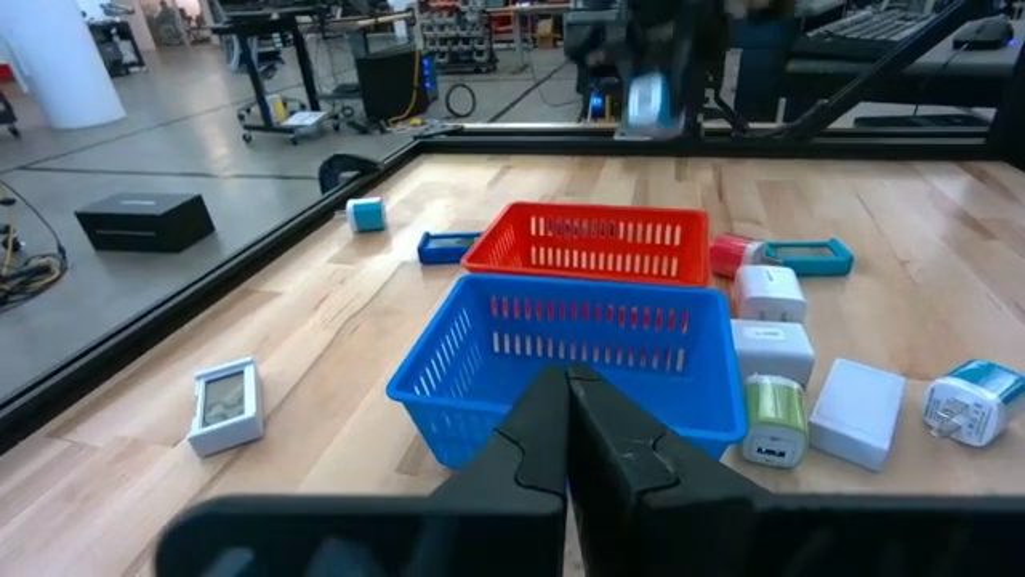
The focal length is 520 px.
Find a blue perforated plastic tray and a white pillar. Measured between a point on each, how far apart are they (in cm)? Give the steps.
Blue perforated plastic tray: at (518, 322), depth ≈ 32.2 cm
White pillar: at (44, 29), depth ≈ 440.4 cm
Difference in the image plane ≈ 464.1 cm
Depth difference = 440.4 - 32.2 = 408.2 cm
Straight-line distance = √(difference in the image plane² + depth difference²) = √(464.1² + 408.2²) = 618.1 cm
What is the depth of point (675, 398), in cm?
29.5
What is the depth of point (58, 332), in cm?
204.2
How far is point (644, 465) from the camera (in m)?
0.064
